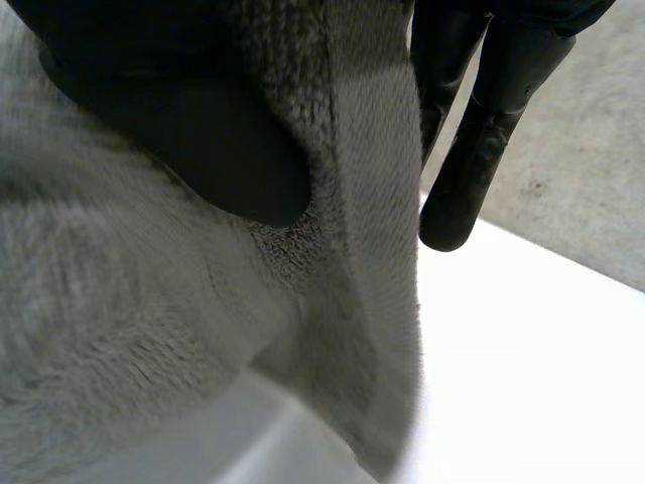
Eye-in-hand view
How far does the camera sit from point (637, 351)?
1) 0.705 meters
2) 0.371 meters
2)

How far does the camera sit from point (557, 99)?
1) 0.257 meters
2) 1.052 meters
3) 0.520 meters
3)

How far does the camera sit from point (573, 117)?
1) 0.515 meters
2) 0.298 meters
1)

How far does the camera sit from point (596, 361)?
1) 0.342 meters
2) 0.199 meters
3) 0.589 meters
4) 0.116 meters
1)

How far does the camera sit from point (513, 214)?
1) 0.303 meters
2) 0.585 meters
2)

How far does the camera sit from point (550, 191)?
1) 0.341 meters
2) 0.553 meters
2)

